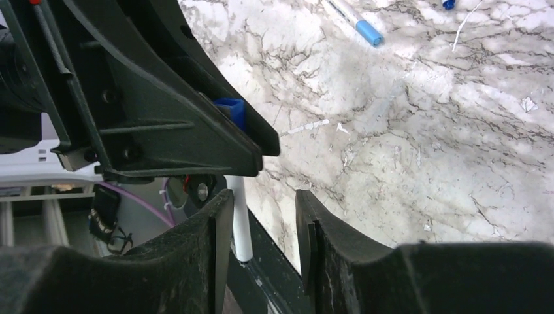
| fingertips → the blue cap at (368, 32) | 22.3 centimetres |
